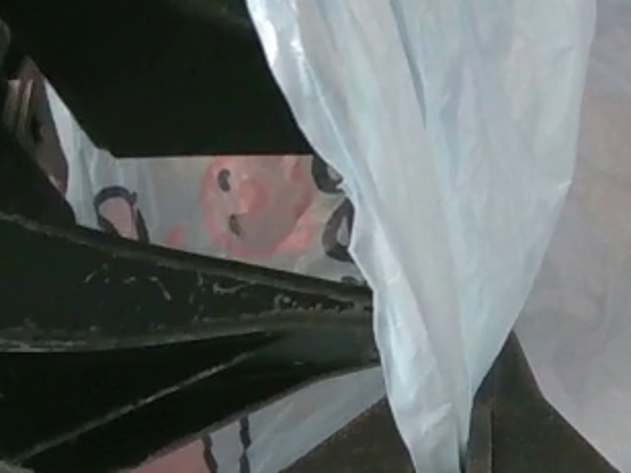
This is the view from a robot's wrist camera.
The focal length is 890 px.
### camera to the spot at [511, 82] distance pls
It's 111 millimeters away.

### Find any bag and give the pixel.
[447, 52]

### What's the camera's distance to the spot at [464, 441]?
Around 92 millimeters.

